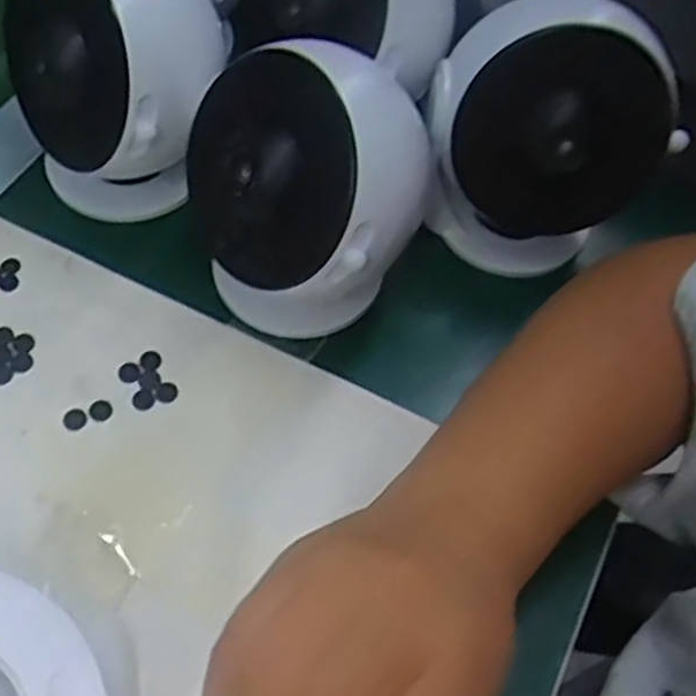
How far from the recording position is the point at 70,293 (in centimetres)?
39.8

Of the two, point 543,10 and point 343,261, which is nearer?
point 343,261

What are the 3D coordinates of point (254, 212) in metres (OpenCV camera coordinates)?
(-0.038, -0.056, 0.338)

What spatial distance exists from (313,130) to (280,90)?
2.5cm

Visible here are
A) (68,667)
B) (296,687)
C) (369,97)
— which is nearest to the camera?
(296,687)

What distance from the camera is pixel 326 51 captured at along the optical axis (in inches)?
12.97

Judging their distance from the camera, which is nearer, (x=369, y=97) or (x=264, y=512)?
(x=369, y=97)

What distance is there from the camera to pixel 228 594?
1.103ft

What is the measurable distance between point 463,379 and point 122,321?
0.607 feet

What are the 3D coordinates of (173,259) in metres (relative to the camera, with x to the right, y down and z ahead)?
(-0.089, -0.045, 0.416)

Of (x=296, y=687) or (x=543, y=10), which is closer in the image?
(x=296, y=687)

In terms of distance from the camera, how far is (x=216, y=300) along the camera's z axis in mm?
405

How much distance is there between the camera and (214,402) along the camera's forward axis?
379 mm

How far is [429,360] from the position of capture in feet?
1.498

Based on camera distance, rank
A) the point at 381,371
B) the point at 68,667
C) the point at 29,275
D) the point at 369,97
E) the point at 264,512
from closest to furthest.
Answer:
the point at 68,667 → the point at 369,97 → the point at 264,512 → the point at 29,275 → the point at 381,371

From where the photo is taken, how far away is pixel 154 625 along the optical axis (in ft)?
1.060

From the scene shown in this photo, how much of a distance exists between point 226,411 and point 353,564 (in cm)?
17.9

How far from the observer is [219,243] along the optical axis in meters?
0.359

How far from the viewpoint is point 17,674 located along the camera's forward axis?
21.8 centimetres

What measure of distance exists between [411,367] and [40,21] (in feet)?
0.830

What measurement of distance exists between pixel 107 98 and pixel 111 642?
22.7 centimetres

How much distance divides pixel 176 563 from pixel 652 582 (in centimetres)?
37.2

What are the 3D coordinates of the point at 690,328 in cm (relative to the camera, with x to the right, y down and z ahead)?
(12.9, -0.7, 31.0)
